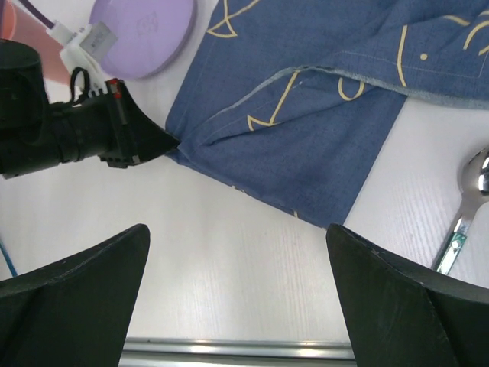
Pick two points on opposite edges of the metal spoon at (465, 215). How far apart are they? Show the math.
True size ≈ 12.8 cm
Edges: (450, 269), (485, 148)
Size in the image = √((485 - 450)² + (269 - 148)²) = 126 px
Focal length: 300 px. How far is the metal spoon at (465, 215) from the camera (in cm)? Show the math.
Depth = focal length · true size / size in the image = 300 · 12.8 / 126 = 30.5 cm
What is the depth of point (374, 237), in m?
0.331
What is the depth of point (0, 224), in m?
0.555
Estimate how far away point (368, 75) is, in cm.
34.3
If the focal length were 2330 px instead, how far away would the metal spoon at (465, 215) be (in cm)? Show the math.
Depth = focal length · true size / size in the image = 2330 · 12.8 / 126 = 236.7 cm
